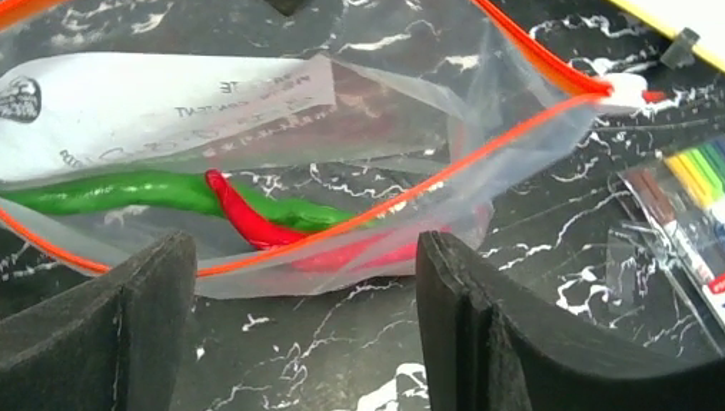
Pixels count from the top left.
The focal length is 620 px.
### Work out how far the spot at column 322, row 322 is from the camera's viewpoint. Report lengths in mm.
368 millimetres.

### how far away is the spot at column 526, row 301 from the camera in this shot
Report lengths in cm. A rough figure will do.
10 centimetres.

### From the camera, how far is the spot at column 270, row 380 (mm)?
351 millimetres.

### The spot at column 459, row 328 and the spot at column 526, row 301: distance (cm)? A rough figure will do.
1 centimetre.

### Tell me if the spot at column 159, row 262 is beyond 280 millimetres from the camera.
No.

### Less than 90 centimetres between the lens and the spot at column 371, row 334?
Yes.

